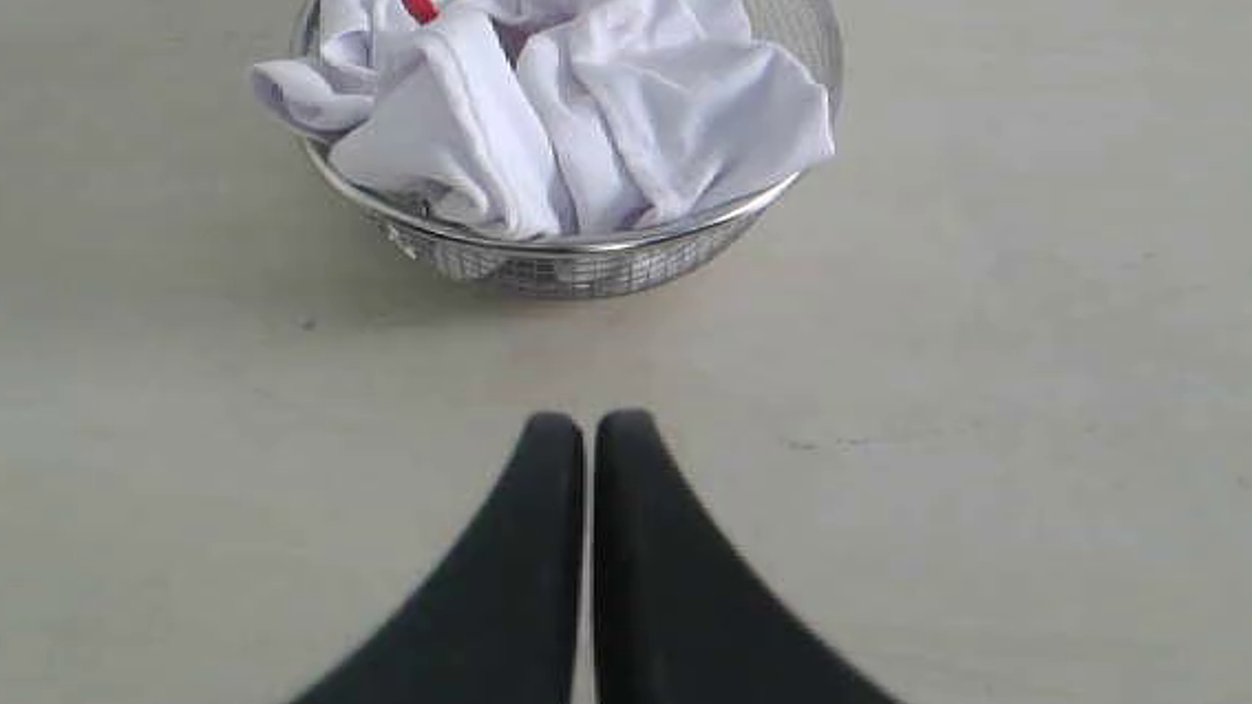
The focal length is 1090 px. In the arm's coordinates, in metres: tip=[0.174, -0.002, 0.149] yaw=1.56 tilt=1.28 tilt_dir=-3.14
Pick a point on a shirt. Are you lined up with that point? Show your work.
Shirt: at (608, 89)
Where the gripper would land, going straight down: below the picture
Error right in the picture: about 0.002 m
Error up in the picture: about 0.221 m
Picture right, in the arm's axes = (cos(yaw), sin(yaw)) = (cos(1.56), sin(1.56)) = (0.011, 1.000)
Picture up, in the arm's axes = (-sin(yaw), cos(yaw)) = (-1.000, 0.011)
Move = error right * picture right + error up * picture up = 0.002 * (0.011, 1.000) + 0.221 * (-1.000, 0.011) = (-0.221, 0.004) m
New position = tip + move = (0.174, -0.002) + (-0.221, 0.004) = (-0.047, 0.002) m
Length of the move = sqrt((-0.221)^2 + 0.004^2) = 0.221 m
Lined up (within 0.02 m)? 0.221 >= 0.02, so no
